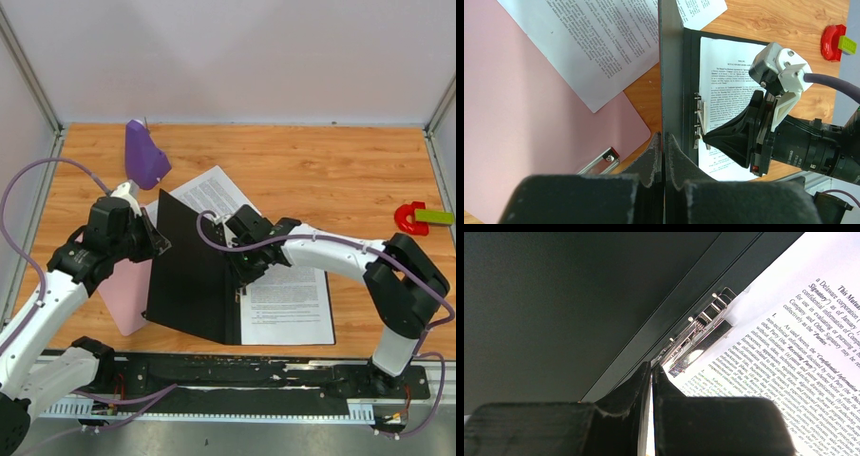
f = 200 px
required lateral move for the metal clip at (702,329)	right
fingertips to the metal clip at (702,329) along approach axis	2.6 centimetres
